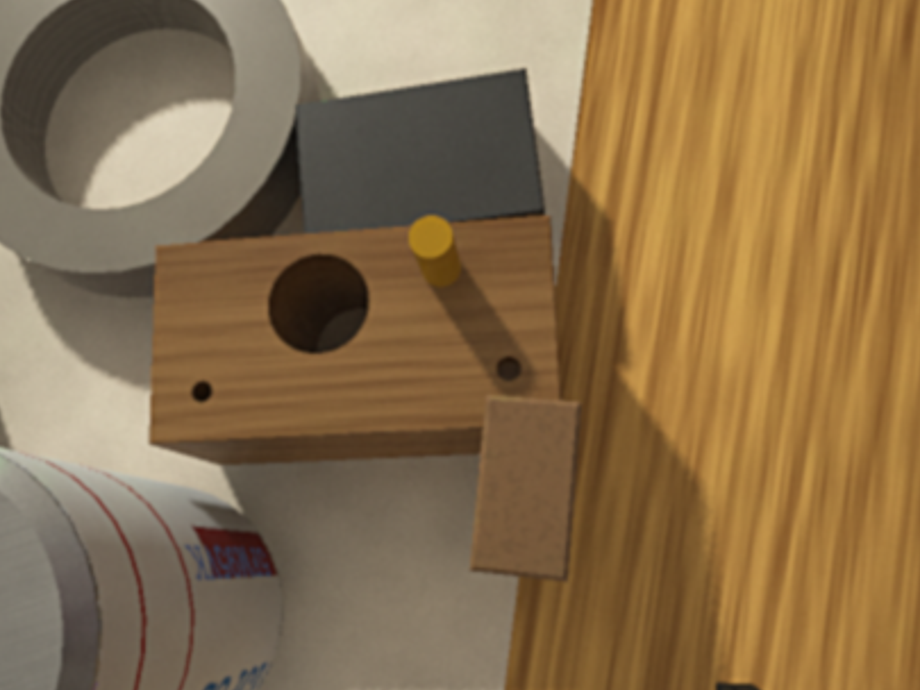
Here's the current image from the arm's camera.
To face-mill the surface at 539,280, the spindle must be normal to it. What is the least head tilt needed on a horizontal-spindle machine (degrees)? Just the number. 89
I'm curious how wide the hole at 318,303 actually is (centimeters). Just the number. 3
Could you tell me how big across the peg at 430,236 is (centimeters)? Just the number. 1
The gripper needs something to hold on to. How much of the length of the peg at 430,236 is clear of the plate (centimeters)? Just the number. 2
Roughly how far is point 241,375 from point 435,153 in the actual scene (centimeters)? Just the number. 8
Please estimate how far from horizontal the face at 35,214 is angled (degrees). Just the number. 0
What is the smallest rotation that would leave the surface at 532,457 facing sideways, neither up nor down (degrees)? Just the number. 90
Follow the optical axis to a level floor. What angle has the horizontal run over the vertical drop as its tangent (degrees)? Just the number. 16
